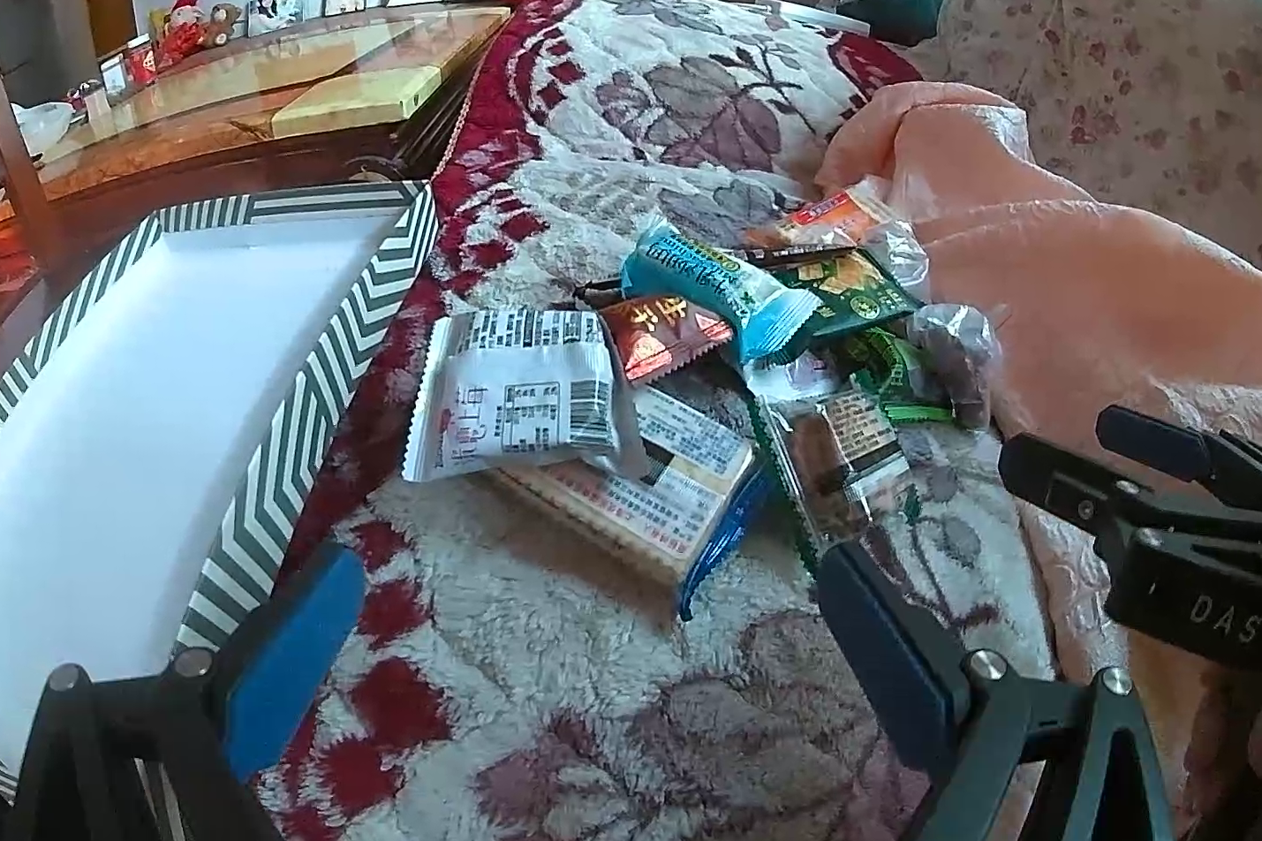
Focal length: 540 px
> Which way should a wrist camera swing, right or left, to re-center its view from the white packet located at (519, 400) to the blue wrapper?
right
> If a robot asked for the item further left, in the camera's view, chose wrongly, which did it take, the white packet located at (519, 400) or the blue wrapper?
the blue wrapper
